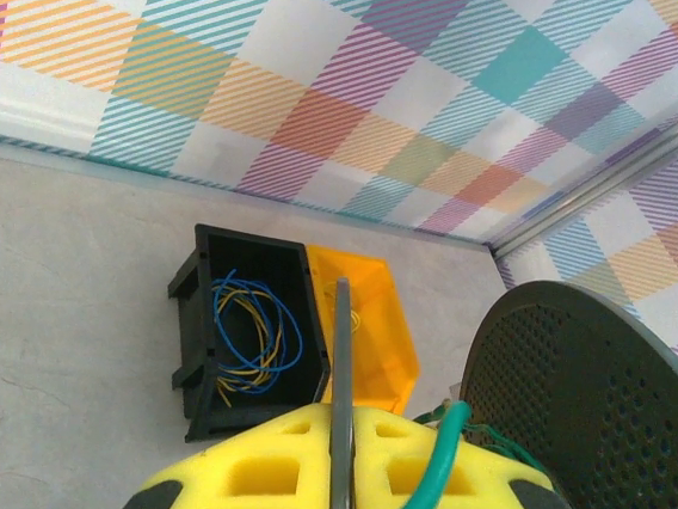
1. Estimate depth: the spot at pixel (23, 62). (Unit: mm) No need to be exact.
395
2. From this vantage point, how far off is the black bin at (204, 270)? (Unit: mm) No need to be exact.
405
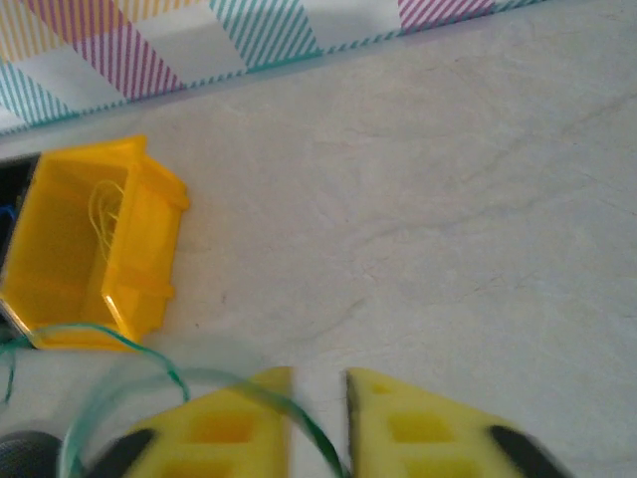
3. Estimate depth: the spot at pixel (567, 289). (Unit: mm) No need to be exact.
263
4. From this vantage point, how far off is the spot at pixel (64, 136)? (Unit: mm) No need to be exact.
500
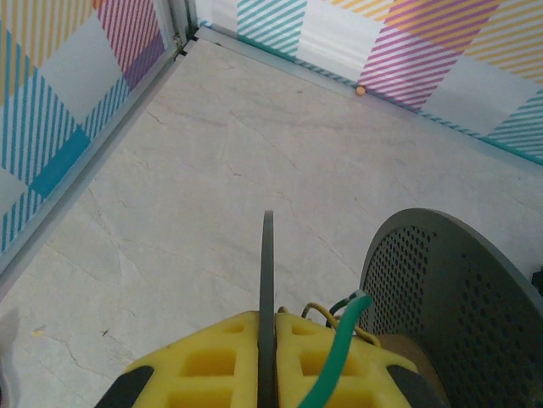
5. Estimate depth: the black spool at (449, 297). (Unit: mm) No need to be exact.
115
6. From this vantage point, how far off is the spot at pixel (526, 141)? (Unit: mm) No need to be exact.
397
